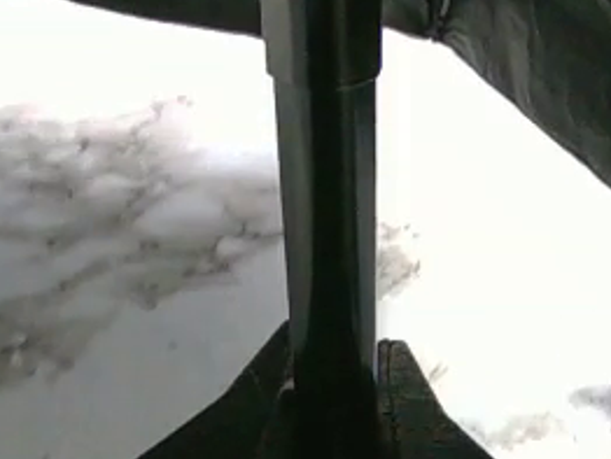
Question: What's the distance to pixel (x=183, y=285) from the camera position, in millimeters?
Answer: Roughly 434 mm from the viewpoint.

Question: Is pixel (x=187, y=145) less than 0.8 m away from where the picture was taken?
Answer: yes

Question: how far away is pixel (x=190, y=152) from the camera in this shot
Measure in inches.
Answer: I'd estimate 18.5 in.

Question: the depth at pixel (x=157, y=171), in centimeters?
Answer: 45.8 cm or so.

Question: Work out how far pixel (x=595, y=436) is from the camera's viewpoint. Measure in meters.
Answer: Roughly 0.469 m.

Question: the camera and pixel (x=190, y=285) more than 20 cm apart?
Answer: yes

